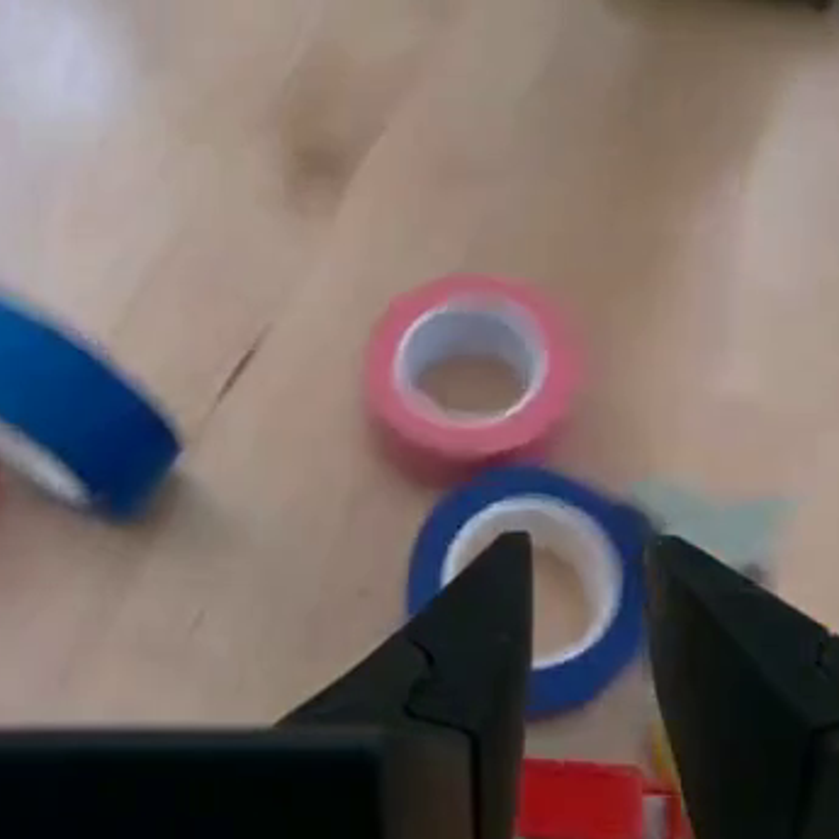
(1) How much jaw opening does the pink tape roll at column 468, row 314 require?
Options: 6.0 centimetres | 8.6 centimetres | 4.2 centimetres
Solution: 6.0 centimetres
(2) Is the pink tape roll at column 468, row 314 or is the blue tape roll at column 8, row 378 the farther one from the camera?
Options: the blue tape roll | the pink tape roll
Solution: the pink tape roll
